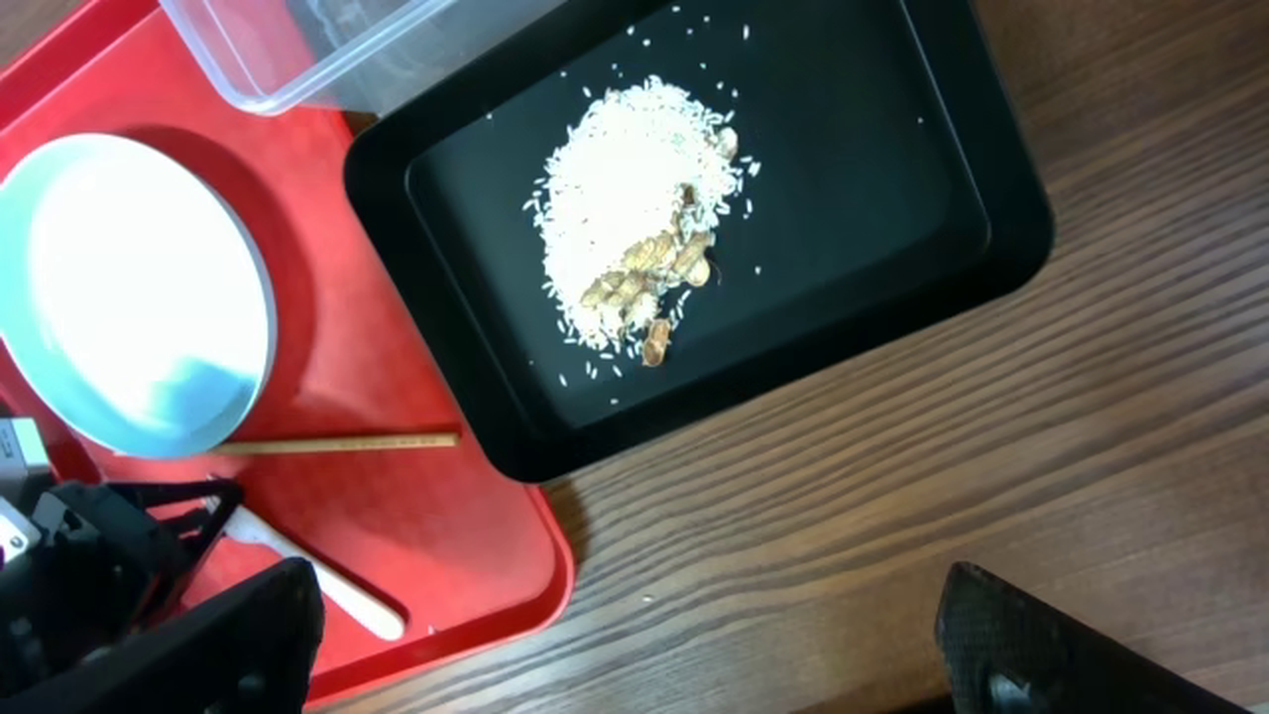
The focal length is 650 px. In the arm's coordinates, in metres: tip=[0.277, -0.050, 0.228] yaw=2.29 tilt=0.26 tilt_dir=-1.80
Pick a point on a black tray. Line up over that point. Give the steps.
Black tray: at (897, 235)
Going straight down, the gripper lands at: (702, 325)
Offset right in the image ≈ 0.088 m
Offset up in the image ≈ 0.045 m
Image right, in the arm's axes = (cos(yaw), sin(yaw)) = (cos(2.29), sin(2.29)) = (-0.659, 0.752)
Image up, in the arm's axes = (-sin(yaw), cos(yaw)) = (-0.752, -0.659)
Move = offset right × image right + offset up × image up = 0.088 × (-0.659, 0.752) + 0.045 × (-0.752, -0.659) = (-0.092, 0.037) m
New position = tip + move = (0.277, -0.050) + (-0.092, 0.037) = (0.185, -0.013) m
Length of the move = √((-0.092)² + 0.037²) = 0.099 m
Lined up to begin with (within 0.02 m)? 0.099 ≥ 0.02, so no
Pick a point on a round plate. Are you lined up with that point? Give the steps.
Round plate: at (139, 318)
Going straight down, the gripper lands at: (702, 325)
Offset right in the image ≈ -0.333 m
Offset up in the image ≈ -0.006 m
Image right, in the arm's axes = (cos(yaw), sin(yaw)) = (cos(2.29), sin(2.29)) = (-0.659, 0.752)
Image up, in the arm's axes = (-sin(yaw), cos(yaw)) = (-0.752, -0.659)
Move = offset right × image right + offset up × image up = -0.333 × (-0.659, 0.752) + (-0.006) × (-0.752, -0.659) = (0.224, -0.246) m
New position = tip + move = (0.277, -0.050) + (0.224, -0.246) = (0.501, -0.296) m
Length of the move = √(0.224² + (-0.246)²) = 0.333 m
Lined up (within 0.02 m)? 0.333 ≥ 0.02, so no
